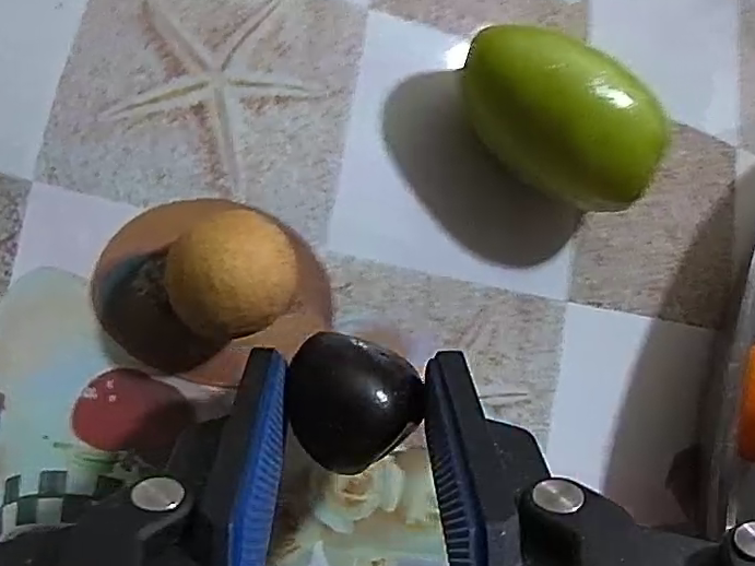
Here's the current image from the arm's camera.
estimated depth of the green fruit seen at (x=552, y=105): 6 in
